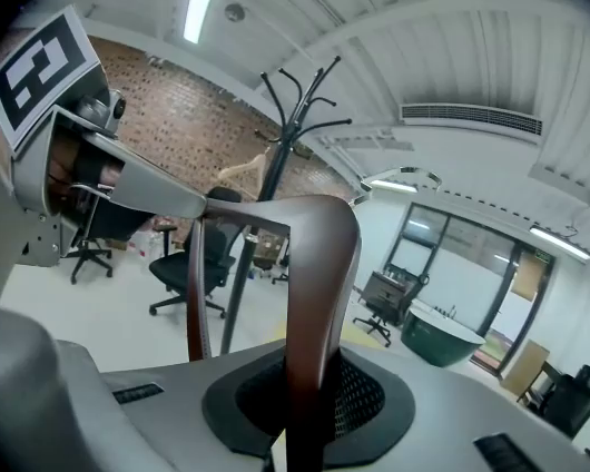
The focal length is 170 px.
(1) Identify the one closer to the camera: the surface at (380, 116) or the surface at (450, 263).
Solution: The surface at (380, 116).
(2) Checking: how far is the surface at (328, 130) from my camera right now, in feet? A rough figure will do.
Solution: Roughly 13 feet.
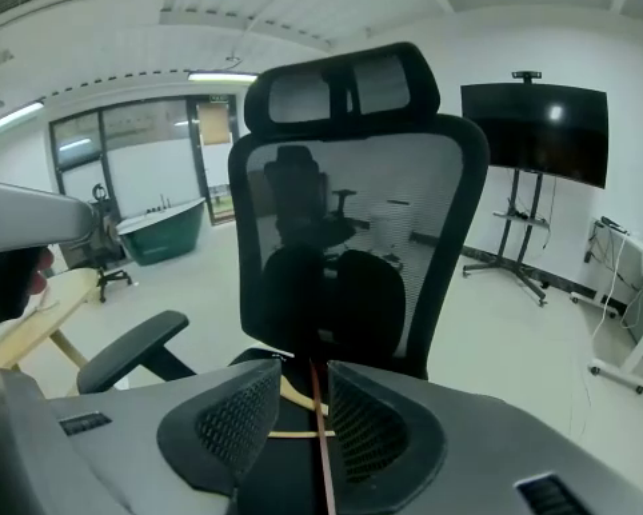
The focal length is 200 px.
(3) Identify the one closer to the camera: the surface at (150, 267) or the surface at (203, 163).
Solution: The surface at (150, 267).
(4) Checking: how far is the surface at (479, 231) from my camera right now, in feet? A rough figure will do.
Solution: Roughly 9 feet.
